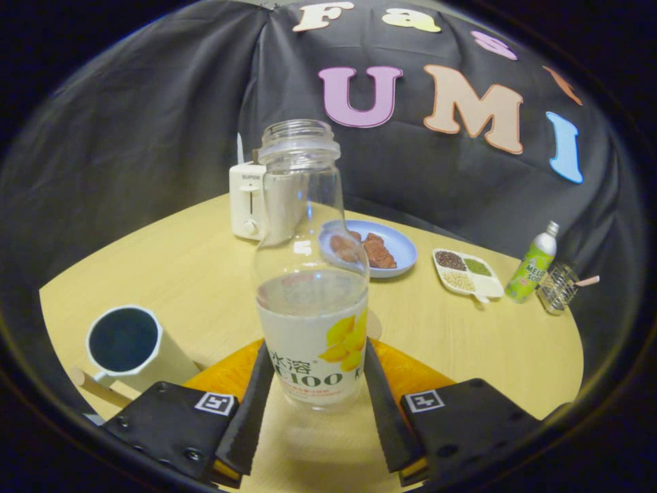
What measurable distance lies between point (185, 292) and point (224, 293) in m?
0.070

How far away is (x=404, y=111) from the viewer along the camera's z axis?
535 millimetres

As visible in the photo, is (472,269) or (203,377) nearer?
(203,377)

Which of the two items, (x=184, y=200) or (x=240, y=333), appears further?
(x=184, y=200)

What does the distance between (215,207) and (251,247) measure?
0.946 ft

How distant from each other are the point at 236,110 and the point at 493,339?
44.10 inches

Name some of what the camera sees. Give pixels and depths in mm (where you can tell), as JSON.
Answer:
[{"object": "white cup", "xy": [127, 346]}, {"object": "clear uncapped bottle", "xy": [311, 300]}, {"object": "wooden table", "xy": [186, 274], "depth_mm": 333}, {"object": "small green bottle", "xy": [532, 263]}, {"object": "wire basket", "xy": [559, 287]}, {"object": "white toaster", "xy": [246, 202], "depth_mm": 394}]

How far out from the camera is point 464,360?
0.731ft

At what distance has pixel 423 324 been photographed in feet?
0.929

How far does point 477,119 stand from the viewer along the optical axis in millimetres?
442

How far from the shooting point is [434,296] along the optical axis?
0.338m

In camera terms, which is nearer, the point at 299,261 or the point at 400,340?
the point at 299,261

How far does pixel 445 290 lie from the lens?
0.350m

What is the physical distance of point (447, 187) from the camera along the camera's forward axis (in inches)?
23.99

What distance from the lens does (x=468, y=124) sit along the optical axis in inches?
18.39

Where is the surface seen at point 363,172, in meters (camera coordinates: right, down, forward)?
(0.118, -0.284, 0.704)

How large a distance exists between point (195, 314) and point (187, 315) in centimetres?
1.2

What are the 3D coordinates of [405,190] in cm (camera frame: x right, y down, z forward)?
(25.0, -21.1, 67.6)
